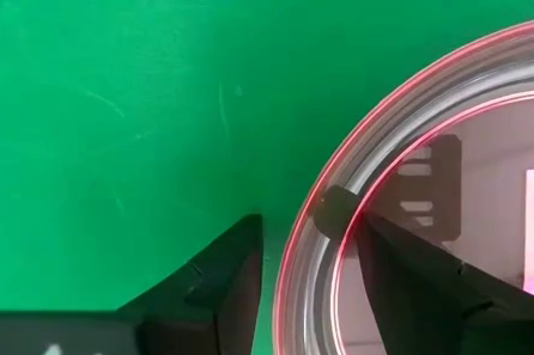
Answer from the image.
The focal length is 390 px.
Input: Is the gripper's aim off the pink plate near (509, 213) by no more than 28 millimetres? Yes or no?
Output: No.
